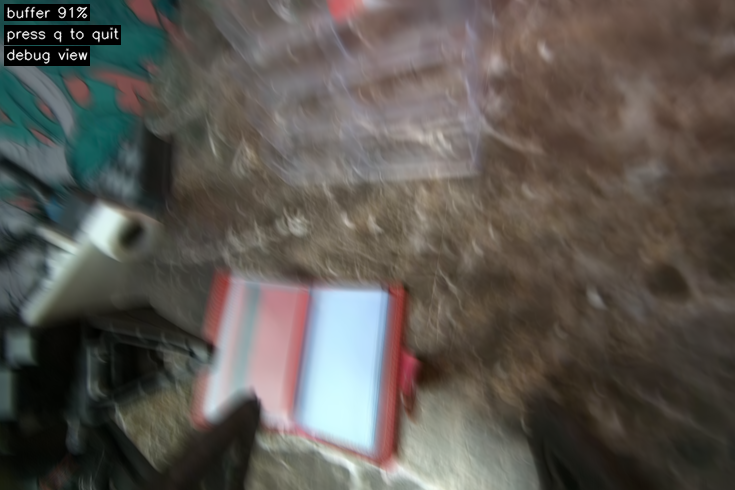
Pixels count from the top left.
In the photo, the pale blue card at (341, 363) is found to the left of the gripper.
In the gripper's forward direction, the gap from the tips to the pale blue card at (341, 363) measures 3 inches.
